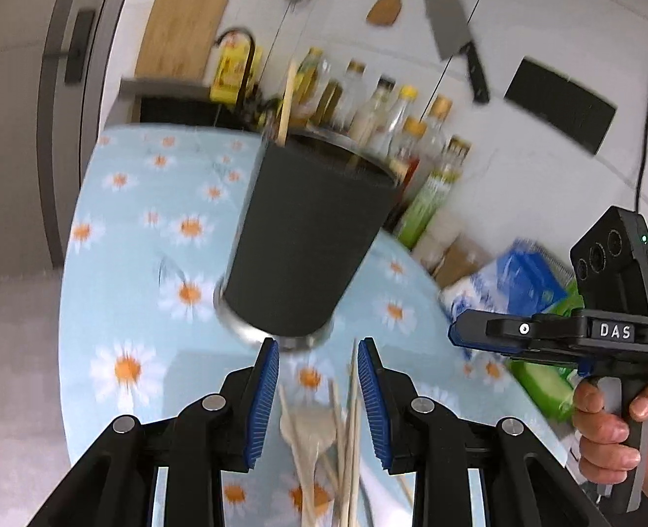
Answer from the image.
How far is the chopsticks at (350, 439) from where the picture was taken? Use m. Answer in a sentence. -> The chopsticks at (350, 439) appear at a camera distance of 0.202 m.
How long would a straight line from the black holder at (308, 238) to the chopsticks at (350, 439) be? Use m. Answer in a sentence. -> Measured point to point, the black holder at (308, 238) and the chopsticks at (350, 439) are 0.152 m apart.
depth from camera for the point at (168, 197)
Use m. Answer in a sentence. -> The distance from the camera to the point at (168, 197) is 0.370 m.
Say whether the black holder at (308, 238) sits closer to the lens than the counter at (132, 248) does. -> Yes
